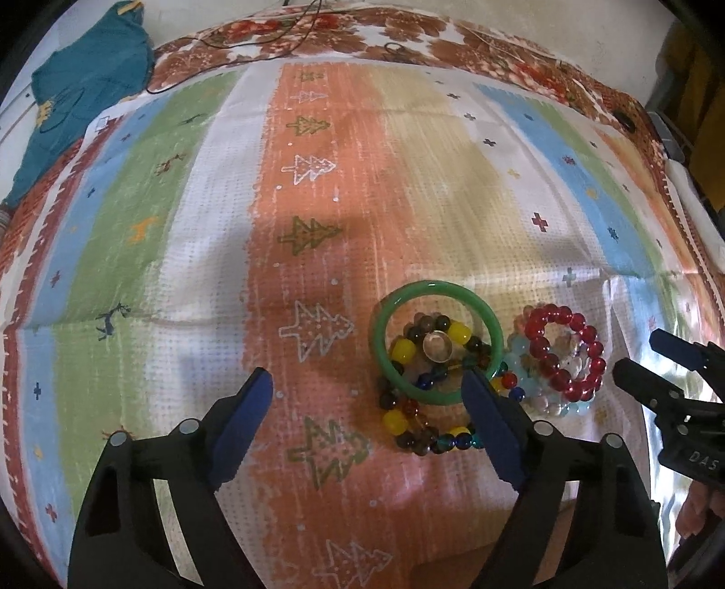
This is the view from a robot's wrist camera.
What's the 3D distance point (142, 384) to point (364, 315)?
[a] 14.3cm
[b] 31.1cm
a
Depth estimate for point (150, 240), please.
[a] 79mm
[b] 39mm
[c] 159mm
c
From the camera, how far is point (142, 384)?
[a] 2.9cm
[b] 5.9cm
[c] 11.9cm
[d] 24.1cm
c
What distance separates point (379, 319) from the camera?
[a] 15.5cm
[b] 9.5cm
a
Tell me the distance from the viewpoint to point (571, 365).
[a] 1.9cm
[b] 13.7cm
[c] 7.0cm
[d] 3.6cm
b
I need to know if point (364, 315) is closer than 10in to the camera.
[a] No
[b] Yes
b
